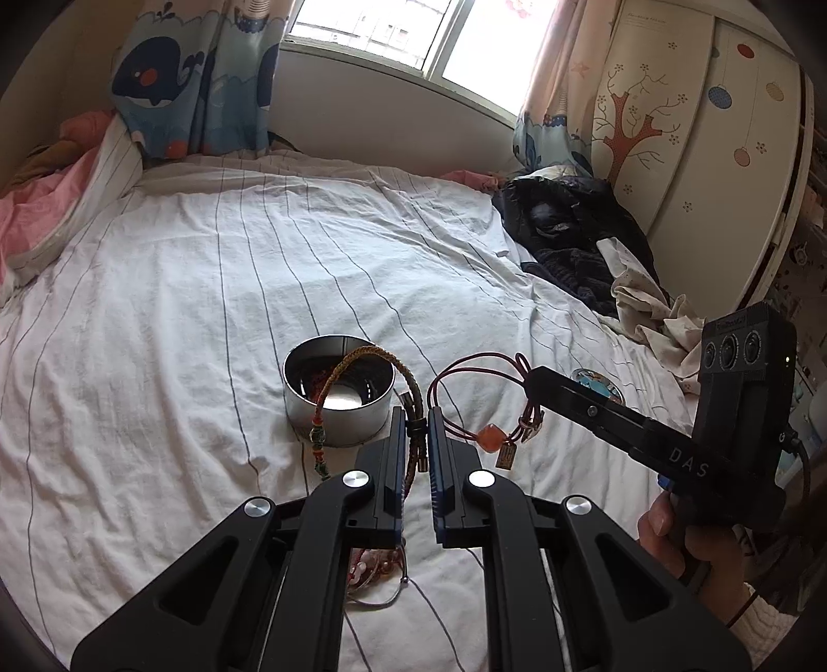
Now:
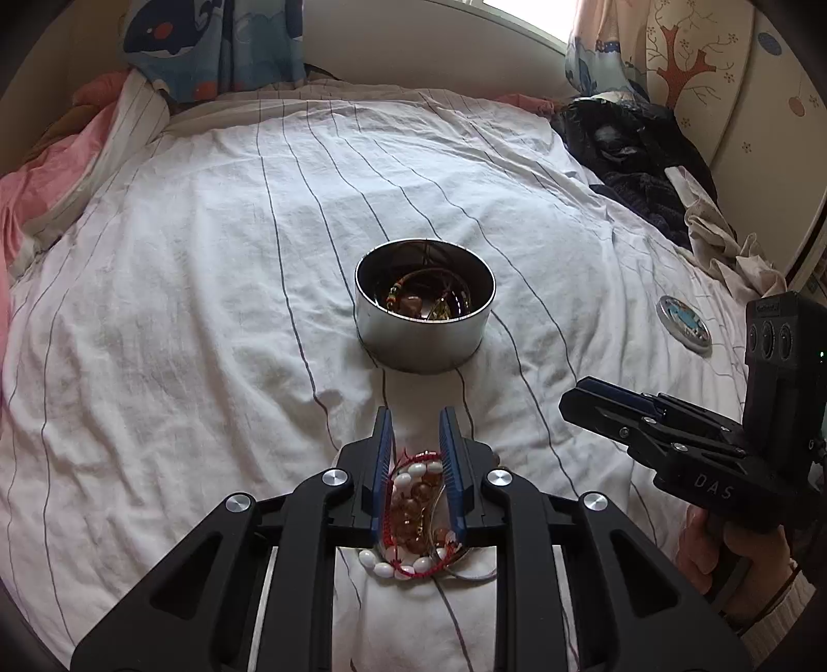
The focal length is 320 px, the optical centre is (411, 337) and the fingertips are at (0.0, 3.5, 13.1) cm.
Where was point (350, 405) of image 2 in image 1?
[274, 468]
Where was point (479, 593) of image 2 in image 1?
[374, 615]
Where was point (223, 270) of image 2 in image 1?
[181, 348]
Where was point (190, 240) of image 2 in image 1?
[154, 316]
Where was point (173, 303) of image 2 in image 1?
[140, 373]
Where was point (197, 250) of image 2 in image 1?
[159, 327]
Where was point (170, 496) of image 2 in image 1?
[140, 525]
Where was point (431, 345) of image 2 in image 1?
[341, 425]
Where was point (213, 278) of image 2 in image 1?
[172, 356]
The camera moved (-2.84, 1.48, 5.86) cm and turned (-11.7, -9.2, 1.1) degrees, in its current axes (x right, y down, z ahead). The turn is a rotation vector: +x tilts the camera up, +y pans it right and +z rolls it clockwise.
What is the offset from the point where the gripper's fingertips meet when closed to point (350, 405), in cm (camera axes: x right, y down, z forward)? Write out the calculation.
In image 1: (274, 468)
Lens distortion: too large to triangulate
Estimated depth ~ 16.6 cm
Right of the camera = (x - centre x) * depth / focal length = (350 - 411) * 16.6 / 320 = -3.2 cm
Down from the camera = (y - centre y) * depth / focal length = (405 - 337) * 16.6 / 320 = 3.5 cm
From the fingertips = (right, down, depth) - fingertips = (-3.2, 3.5, 16.6) - (0.0, 3.5, 13.1) = (-3.2, 0.0, 3.5) cm
If I closed now, would that point be between the fingertips? no
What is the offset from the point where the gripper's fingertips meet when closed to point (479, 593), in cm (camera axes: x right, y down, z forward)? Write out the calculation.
In image 1: (374, 615)
Lens distortion: too large to triangulate
Estimated depth ~ 11.9 cm
Right of the camera ~ 3.4 cm
Down from the camera ~ 12.9 cm
From the fingertips = (right, down, depth) - fingertips = (3.4, 12.9, 11.9) - (0.0, 3.5, 13.1) = (3.4, 9.4, -1.2) cm
If I closed now, would that point be between the fingertips? no
